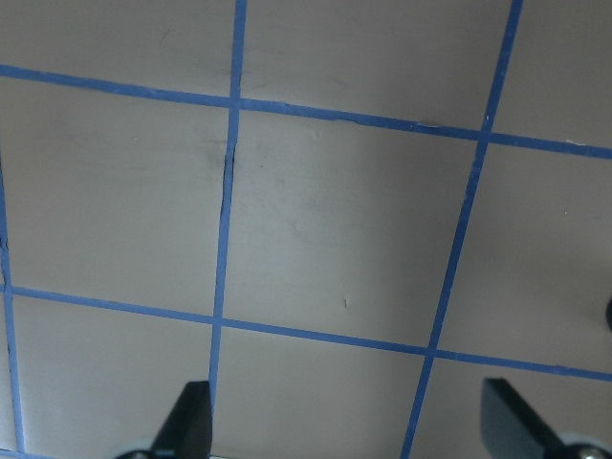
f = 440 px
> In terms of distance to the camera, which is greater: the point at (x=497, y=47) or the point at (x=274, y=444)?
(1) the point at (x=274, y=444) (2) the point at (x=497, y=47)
(1)
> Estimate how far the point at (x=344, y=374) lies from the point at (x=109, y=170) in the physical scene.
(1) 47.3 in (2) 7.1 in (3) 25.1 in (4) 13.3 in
(4)
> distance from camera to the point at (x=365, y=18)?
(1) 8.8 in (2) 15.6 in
(2)
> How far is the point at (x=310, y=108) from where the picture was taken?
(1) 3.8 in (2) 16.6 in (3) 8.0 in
(2)
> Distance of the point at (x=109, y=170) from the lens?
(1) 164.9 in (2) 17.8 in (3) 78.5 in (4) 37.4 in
(2)
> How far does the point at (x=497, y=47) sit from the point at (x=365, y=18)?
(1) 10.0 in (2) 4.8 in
(2)
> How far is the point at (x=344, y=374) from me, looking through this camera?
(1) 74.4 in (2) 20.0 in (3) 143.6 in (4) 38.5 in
(2)
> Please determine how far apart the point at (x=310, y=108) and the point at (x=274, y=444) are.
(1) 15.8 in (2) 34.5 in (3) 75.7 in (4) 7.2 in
(1)
